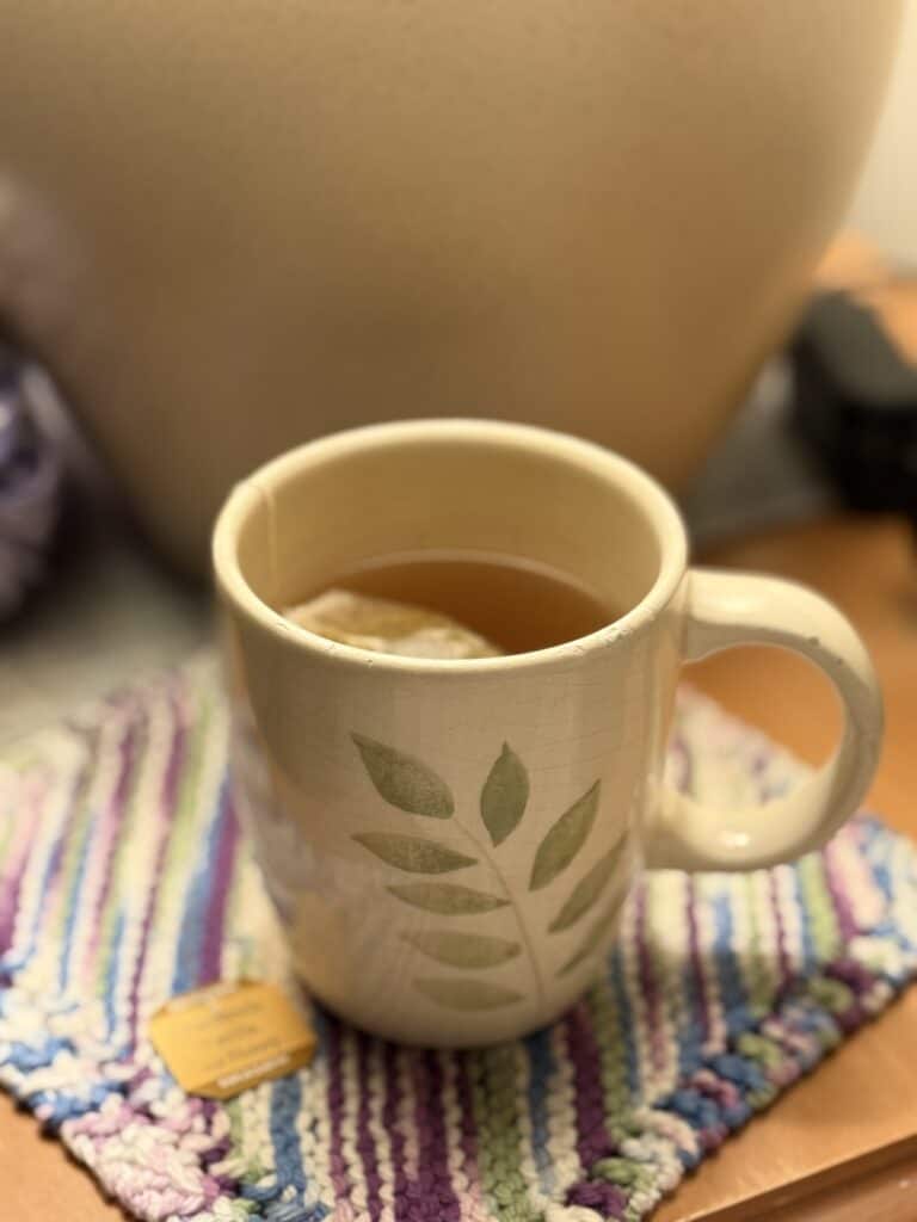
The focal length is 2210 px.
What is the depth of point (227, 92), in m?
0.420
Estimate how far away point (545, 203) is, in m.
0.441
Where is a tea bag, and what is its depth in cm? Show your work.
Pixel: (389, 625)
Endpoints: (287, 609), (499, 650)
Span in the image = √((499 − 287)² + (650 − 609)²) = 216 px
True span ≈ 4.1 cm
Depth = focal length × true span ÷ span in the image = 2210 × 4.1 ÷ 216 = 41.9 cm
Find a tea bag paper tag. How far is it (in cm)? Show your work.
Pixel: (232, 1037)
Endpoints: (153, 1041), (314, 1032)
Span in the image = √((314 − 153)² + (1041 − 1032)²) = 161 px
True span ≈ 3.0 cm
Depth = focal length × true span ÷ span in the image = 2210 × 3.0 ÷ 161 = 41.2 cm
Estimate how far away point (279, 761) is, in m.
0.385
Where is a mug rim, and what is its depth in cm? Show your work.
Pixel: (465, 431)
Endpoints: (211, 545), (684, 538)
Span in the image = √((684 − 211)² + (545 − 538)²) = 473 px
True span ≈ 8.5 cm
Depth = focal length × true span ÷ span in the image = 2210 × 8.5 ÷ 473 = 39.7 cm
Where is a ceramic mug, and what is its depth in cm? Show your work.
Pixel: (488, 753)
Endpoints: (449, 1041), (527, 430)
Span in the image = √((527 − 449)² + (1041 − 430)²) = 616 px
True span ≈ 10.9 cm
Depth = focal length × true span ÷ span in the image = 2210 × 10.9 ÷ 616 = 39.1 cm
